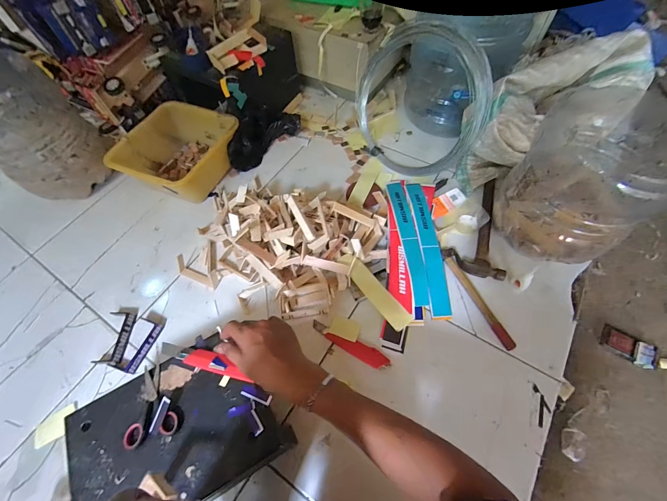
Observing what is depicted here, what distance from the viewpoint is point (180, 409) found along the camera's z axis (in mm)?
444

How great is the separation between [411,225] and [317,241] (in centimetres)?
24.0

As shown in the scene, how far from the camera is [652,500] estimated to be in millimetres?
546

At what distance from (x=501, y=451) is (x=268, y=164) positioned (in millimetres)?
842

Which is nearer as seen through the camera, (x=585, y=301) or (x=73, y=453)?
(x=73, y=453)

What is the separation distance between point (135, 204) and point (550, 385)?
103.8 cm

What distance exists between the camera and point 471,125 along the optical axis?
0.667m

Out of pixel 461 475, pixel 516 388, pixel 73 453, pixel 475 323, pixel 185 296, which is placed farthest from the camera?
pixel 185 296

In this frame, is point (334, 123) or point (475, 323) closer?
point (475, 323)

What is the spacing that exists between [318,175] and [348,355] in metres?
0.490

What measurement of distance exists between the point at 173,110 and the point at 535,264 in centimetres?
97.7

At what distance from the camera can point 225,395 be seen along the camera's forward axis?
0.448m

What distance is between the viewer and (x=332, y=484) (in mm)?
499

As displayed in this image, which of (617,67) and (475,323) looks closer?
(475,323)

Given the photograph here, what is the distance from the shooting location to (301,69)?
0.920 metres

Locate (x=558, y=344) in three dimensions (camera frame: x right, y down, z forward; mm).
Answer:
(444, 184, 582)

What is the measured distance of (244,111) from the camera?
81.0 cm

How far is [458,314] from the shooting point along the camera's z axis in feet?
2.039

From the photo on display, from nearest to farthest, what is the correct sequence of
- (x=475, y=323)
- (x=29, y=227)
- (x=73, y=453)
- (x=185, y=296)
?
(x=73, y=453) < (x=475, y=323) < (x=185, y=296) < (x=29, y=227)

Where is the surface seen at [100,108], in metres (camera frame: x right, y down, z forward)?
(-0.603, -0.367, 0.764)

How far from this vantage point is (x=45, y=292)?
708mm

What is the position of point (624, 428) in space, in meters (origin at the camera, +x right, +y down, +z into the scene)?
(0.592, 0.361, 0.602)

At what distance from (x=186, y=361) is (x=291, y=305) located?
0.232 meters
